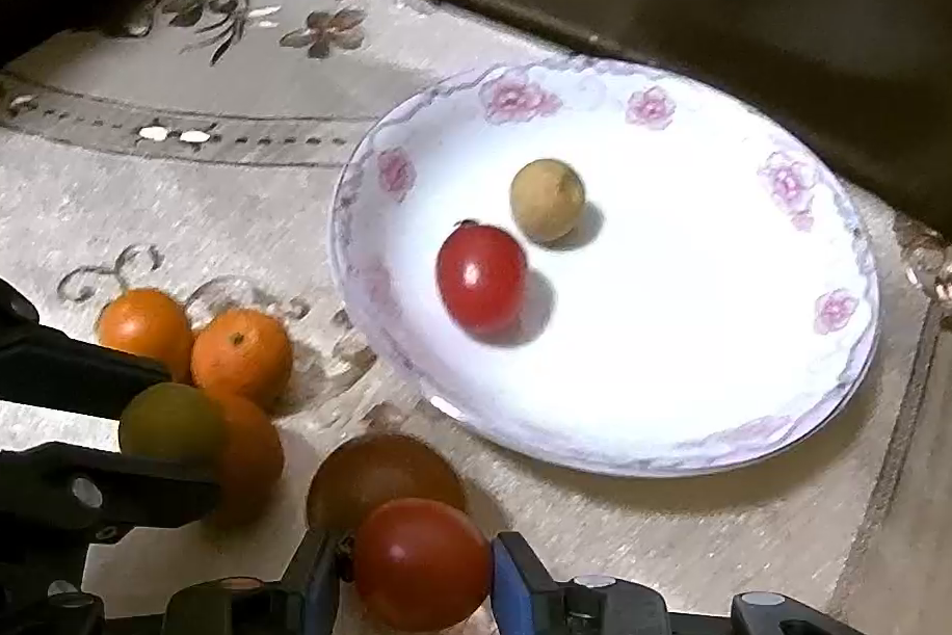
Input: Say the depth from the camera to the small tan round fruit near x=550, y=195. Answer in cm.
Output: The small tan round fruit near x=550, y=195 sits about 24.7 centimetres away.
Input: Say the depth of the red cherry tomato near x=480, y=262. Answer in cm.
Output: The red cherry tomato near x=480, y=262 sits about 22.6 centimetres away.
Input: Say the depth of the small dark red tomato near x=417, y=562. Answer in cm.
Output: The small dark red tomato near x=417, y=562 sits about 13.3 centimetres away.
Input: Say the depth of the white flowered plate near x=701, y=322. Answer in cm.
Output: The white flowered plate near x=701, y=322 sits about 24.1 centimetres away.
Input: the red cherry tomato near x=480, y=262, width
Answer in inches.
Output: Roughly 1.1 inches.
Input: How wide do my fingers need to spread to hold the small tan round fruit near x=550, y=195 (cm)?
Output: I'd put it at 2.5 centimetres.
